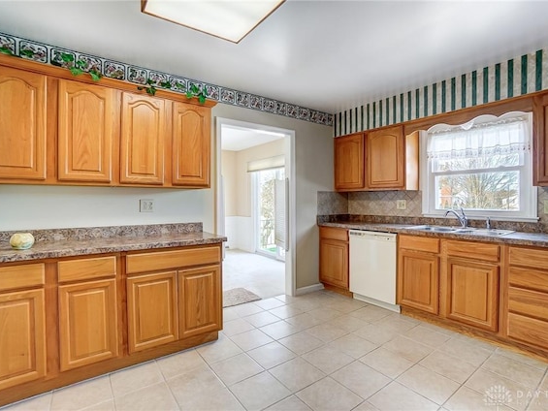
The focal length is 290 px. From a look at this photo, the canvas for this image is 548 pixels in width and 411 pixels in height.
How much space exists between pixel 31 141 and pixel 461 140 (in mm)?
3935

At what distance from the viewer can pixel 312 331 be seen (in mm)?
2739

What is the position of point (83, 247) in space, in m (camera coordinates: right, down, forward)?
(-1.30, 0.29, 2.01)

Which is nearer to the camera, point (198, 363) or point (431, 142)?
point (198, 363)

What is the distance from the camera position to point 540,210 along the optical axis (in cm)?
258

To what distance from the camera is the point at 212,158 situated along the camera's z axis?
10.2ft

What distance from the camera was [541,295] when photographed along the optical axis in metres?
2.16

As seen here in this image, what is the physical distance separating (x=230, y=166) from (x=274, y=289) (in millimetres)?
3957

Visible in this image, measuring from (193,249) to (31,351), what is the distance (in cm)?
116

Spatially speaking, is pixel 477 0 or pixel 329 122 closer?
pixel 477 0

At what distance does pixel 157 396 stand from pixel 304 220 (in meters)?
2.58

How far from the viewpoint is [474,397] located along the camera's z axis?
5.85 feet

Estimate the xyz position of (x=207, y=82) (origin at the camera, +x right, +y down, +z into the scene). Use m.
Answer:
(-0.70, -1.30, 3.08)

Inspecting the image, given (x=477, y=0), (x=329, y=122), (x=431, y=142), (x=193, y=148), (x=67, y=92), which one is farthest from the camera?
(x=329, y=122)

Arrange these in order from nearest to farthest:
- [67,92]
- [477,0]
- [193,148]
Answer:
1. [477,0]
2. [67,92]
3. [193,148]

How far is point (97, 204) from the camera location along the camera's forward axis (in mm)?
2513

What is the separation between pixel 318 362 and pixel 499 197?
8.00 feet

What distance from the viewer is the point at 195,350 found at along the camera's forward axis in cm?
244

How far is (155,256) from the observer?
2250 millimetres

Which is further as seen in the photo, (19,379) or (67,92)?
(67,92)

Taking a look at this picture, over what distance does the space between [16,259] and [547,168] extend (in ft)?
12.6

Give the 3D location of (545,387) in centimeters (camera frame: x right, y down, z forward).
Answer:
(179, 120, 187)

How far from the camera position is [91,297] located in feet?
6.65
